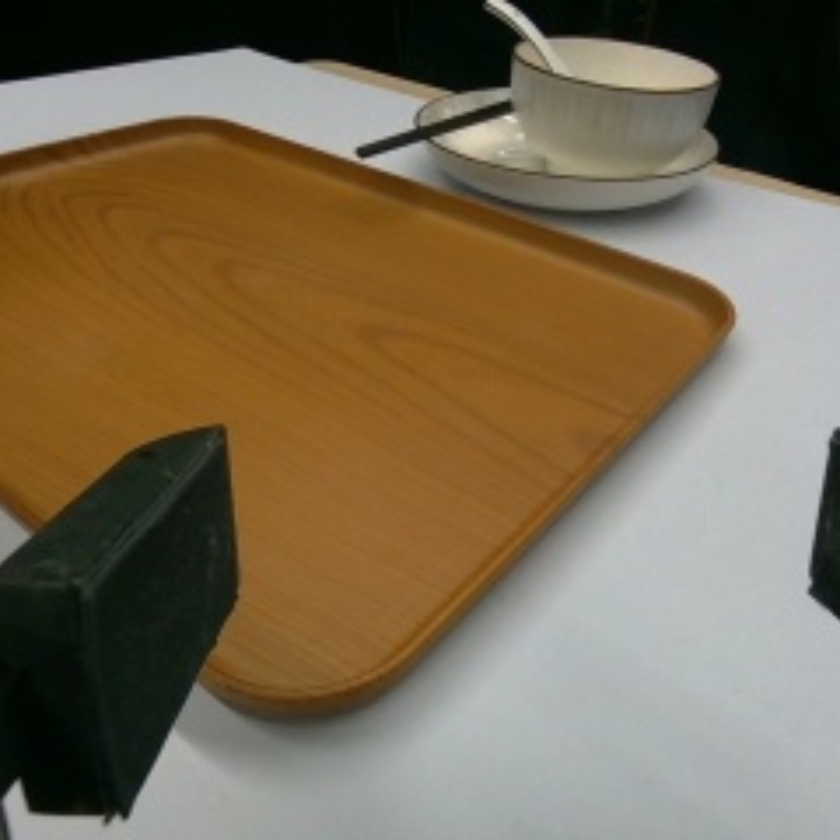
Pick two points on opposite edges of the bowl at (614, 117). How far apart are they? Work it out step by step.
Real size ≈ 10.3 cm
Edge pixels: (516, 106), (712, 106)
Apparent size = 712 - 516 = 196 px
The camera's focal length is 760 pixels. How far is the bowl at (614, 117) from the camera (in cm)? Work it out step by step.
Depth = focal length * real size / apparent size = 760 * 10.3 / 196 = 39.9 cm
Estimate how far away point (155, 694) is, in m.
0.075
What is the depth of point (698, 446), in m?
0.260
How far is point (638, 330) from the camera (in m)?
0.318
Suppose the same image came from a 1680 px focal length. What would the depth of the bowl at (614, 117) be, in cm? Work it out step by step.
Depth = focal length * real size / apparent size = 1680 * 10.3 / 196 = 88.3 cm
